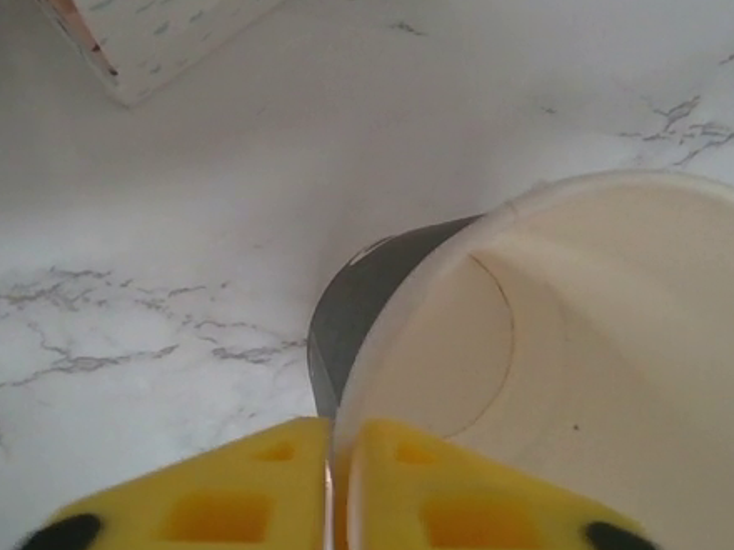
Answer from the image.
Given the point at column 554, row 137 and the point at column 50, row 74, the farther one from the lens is the point at column 554, row 137.
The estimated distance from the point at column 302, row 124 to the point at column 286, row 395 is 7.9 cm.
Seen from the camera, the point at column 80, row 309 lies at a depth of 17.2 cm.
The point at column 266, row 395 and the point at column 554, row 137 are 11.9 cm apart.
